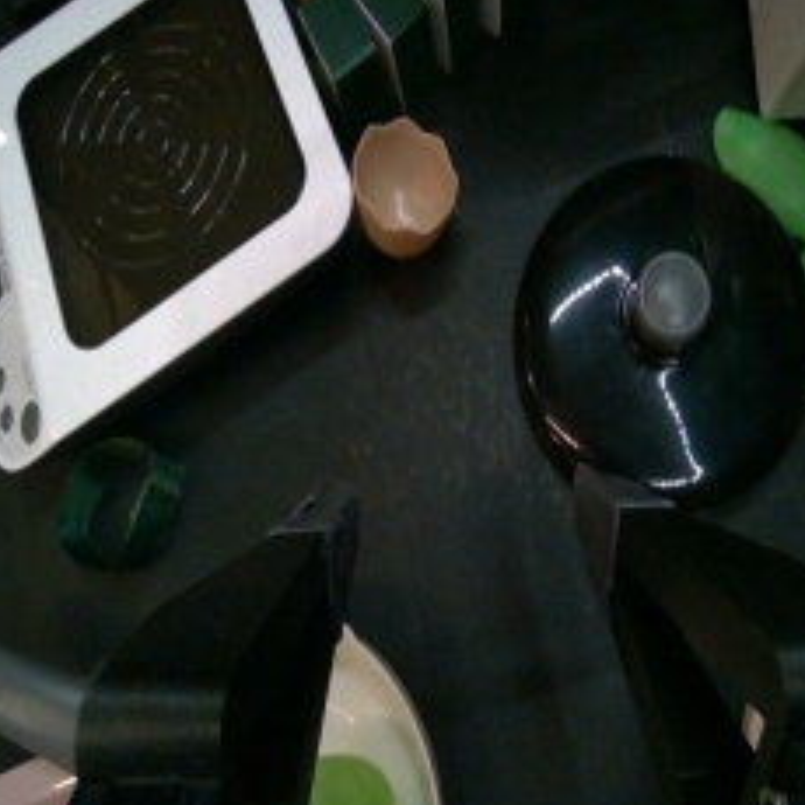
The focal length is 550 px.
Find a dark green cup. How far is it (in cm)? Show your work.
Pixel: (124, 505)
Edges: (68, 487), (173, 526)
Size in the image = √((173 - 68)² + (526 - 487)²) = 112 px
True size ≈ 4.7 cm
Depth = focal length × true size / size in the image = 550 × 4.7 / 112 = 23.1 cm
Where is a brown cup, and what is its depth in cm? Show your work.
Pixel: (407, 190)
Edges: (355, 187), (456, 187)
Size in the image = 456 - 355 = 101 px
True size ≈ 4.4 cm
Depth = focal length × true size / size in the image = 550 × 4.4 / 101 = 24.0 cm
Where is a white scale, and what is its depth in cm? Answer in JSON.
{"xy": [148, 169], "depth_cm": 24.6}
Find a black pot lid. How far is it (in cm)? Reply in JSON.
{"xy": [673, 323], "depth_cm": 20.5}
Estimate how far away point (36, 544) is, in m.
0.255
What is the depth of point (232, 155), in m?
0.241
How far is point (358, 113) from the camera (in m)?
0.254
